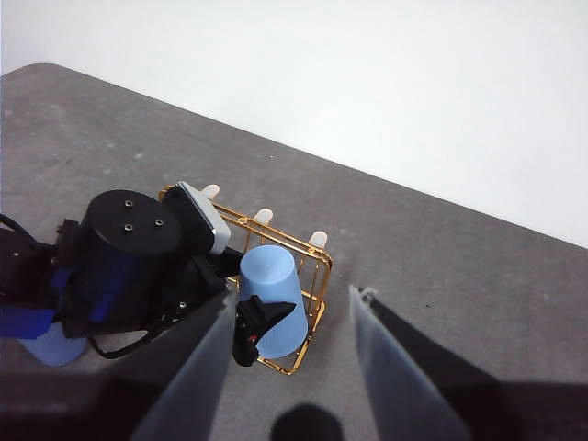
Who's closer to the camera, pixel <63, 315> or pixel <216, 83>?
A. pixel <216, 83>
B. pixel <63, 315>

B.

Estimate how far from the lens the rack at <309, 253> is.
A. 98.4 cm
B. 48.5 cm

B.

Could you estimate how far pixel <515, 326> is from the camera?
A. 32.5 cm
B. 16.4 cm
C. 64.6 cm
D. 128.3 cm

C.

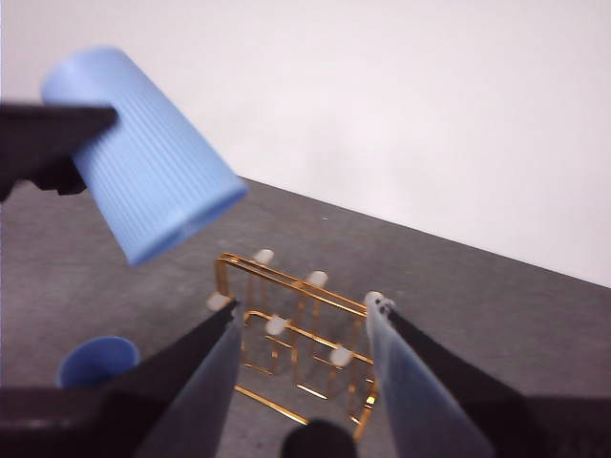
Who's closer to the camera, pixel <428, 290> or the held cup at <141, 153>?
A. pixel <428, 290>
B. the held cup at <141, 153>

B.

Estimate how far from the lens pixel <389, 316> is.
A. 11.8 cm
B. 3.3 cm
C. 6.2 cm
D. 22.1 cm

A.

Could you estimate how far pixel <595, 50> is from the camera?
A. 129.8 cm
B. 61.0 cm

B.

